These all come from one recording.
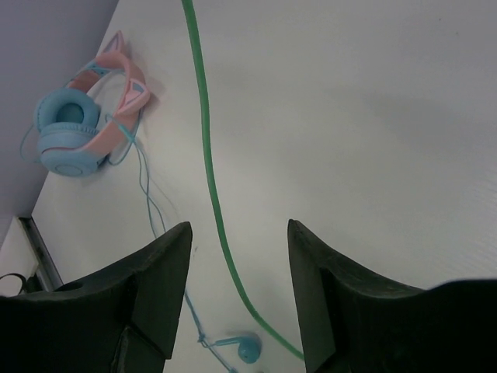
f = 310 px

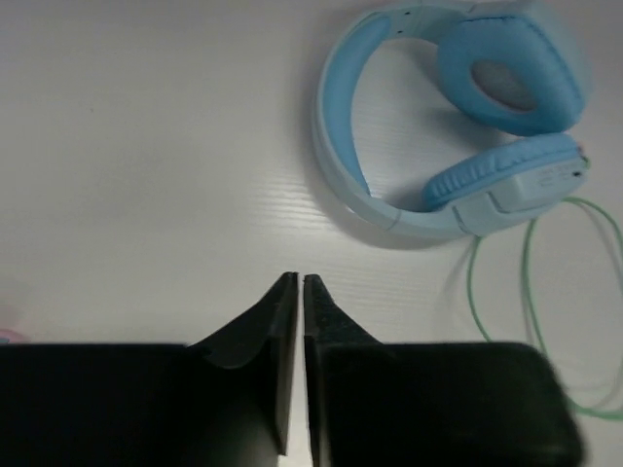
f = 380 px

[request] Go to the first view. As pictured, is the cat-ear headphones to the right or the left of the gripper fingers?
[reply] left
